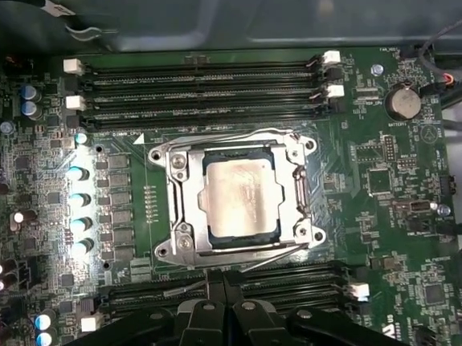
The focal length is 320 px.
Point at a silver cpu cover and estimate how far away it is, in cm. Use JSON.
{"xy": [238, 186], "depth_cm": 18.3}
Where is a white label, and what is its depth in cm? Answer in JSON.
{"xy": [55, 10], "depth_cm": 14.3}
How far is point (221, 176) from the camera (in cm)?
18.2
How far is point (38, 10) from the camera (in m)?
0.142
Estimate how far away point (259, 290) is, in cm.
18.5
